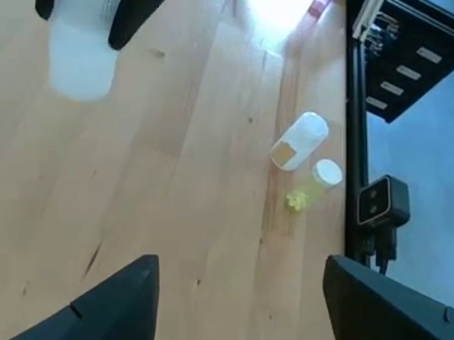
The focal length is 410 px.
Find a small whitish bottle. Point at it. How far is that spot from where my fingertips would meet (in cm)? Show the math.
Where the fingertips would meet: at (241, 279), depth ~ 11.0 cm
Small whitish bottle: at (304, 136), depth ~ 39.2 cm
Forward = object depth - fingertip depth = 39.2 - 11.0 = 28.2 cm
Right of the fingertips ~ 8.7 cm
Down from the fingertips ~ -8.8 cm
Straight-line distance = sqrt(forward**2 + right**2 + down**2) = sqrt(28.2**2 + 8.7**2 + (-8.8)**2) = 30.8 cm
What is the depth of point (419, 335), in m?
0.064
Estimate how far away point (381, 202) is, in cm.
39.9
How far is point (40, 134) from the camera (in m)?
0.355
